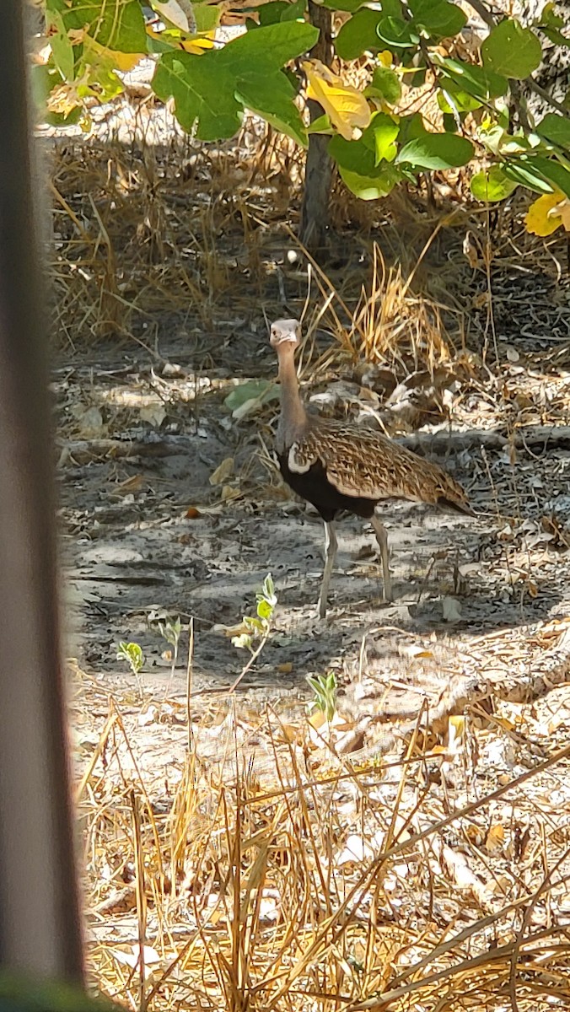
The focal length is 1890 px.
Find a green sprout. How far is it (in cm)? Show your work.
Position in the image: (256, 627)
Opposite edges: (232, 691), (271, 573)
Apparent size = sqrt((271 - 232)**2 + (691 - 573)**2) = 124 px
Actual size ~ 18.0 cm
Distance from the camera = focal length * actual size / apparent size = 1890 * 18.0 / 124 = 274.4 cm
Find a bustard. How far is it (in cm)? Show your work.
Position in the image: (347, 465)
Opposite edges: (271, 334), (389, 599)
Apparent size = sqrt((389 - 271)**2 + (599 - 334)**2) = 290 px
Actual size ~ 48.0 cm
Distance from the camera = focal length * actual size / apparent size = 1890 * 48.0 / 290 = 312.8 cm
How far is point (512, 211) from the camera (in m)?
4.02
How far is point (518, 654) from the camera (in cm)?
290.3
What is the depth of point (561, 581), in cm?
312.6
